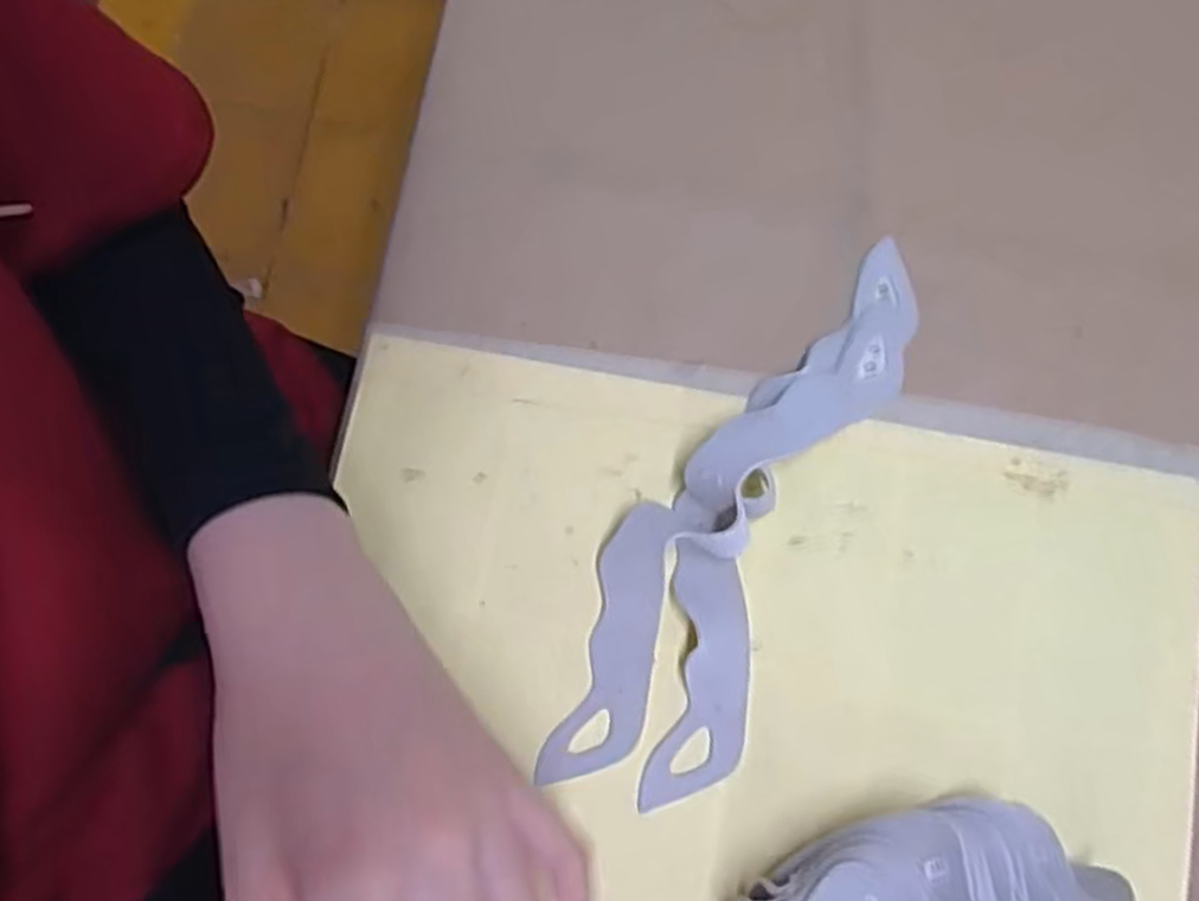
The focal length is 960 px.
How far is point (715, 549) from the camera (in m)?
0.324
